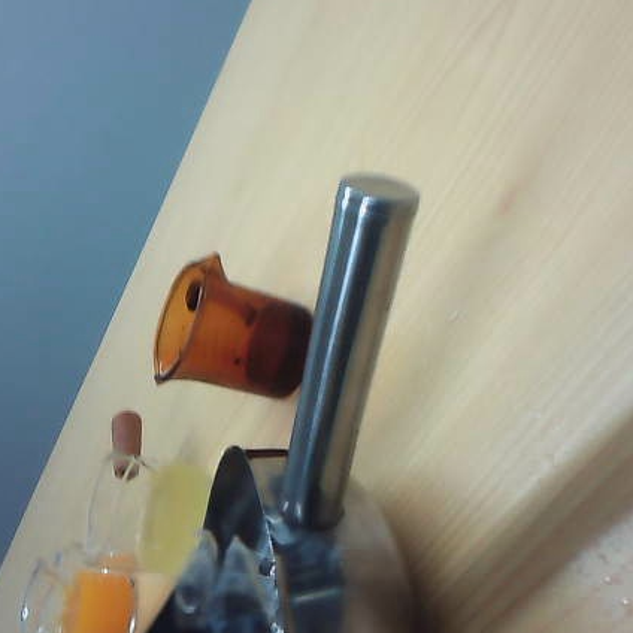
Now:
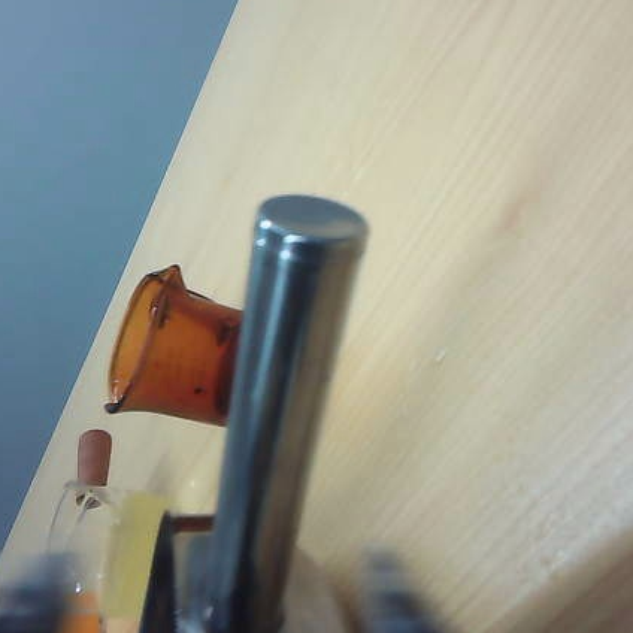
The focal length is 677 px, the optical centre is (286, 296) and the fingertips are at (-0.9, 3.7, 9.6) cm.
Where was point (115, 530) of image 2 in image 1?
[151, 497]
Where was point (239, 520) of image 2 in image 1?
[318, 423]
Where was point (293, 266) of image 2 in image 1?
[367, 222]
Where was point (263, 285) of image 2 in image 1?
[344, 237]
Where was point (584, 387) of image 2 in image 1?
[573, 323]
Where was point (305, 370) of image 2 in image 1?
[374, 300]
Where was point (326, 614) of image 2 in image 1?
[374, 513]
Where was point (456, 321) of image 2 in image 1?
[466, 286]
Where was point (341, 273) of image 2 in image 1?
[400, 229]
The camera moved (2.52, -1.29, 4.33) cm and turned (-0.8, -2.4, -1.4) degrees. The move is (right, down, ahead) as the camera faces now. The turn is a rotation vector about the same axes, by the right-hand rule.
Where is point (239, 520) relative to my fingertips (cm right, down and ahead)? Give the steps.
Same point in image 1: (318, 423)
Lens distortion: small
With the camera's turn undone = (318, 423) rotated by (0.8, 2.4, 1.4) degrees = (343, 415)
Parallax in y = 415 − 520 = -105 px
Pixels from centre = 415 − 296 = 119 px
Depth = (focal length × move down − pixels from centre × move ahead) ÷ parallax = (677 × (-1.29) − 119 × 4.33) ÷ (-105) = (-873.33 − 515.27) ÷ (-105) = -1388.6 ÷ (-105) = 13.2 cm
Right of the camera = (x − centre x) × depth ÷ focal length = (239 − 286) × 13.2 ÷ 677 = -0.9 cm
Down from the camera = (y − centre y) × depth ÷ focal length = (520 − 296) × 13.2 ÷ 677 = 4.4 cm
Offset = (right, down, depth) − fingertips = (-0.9, 4.4, 13.2) − (-0.9, 3.7, 9.6) = (0.0, 0.7, 3.6) cm
Between the fingers? no
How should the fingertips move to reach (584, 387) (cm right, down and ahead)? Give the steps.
Same point in image 1: (573, 323)
Lens distortion: small
With the camera's turn undone = (573, 323) rotated by (0.8, 2.4, 1.4) degrees = (606, 321)
Parallax in y = 321 − 387 = -66 px
Pixels from centre = 321 − 296 = 25 px
Depth = (focal length × move down − pixels from centre × move ahead) ÷ parallax = (677 × (-1.29) − 25 × 4.33) ÷ (-66) = (-873.33 − 108.25) ÷ (-66) = -981.58 ÷ (-66) = 14.9 cm
Right of the camera = (x − centre x) × depth ÷ focal length = (584 − 286) × 14.9 ÷ 677 = 6.6 cm
Down from the camera = (y − centre y) × depth ÷ focal length = (387 − 296) × 14.9 ÷ 677 = 2.0 cm
Offset = (right, down, depth) − fingertips = (6.6, 2.0, 14.9) − (-0.9, 3.7, 9.6) = (7.5, -1.7, 5.3) cm
Between the fingers? no
